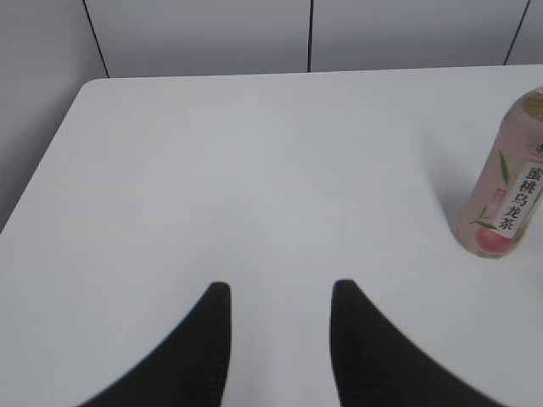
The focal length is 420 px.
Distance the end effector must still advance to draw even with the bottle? 26.4 centimeters
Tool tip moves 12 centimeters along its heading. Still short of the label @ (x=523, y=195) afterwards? yes
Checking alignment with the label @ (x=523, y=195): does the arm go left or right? right
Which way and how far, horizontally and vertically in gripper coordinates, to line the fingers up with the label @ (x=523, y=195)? right 22.3 centimeters, then down 6.6 centimeters
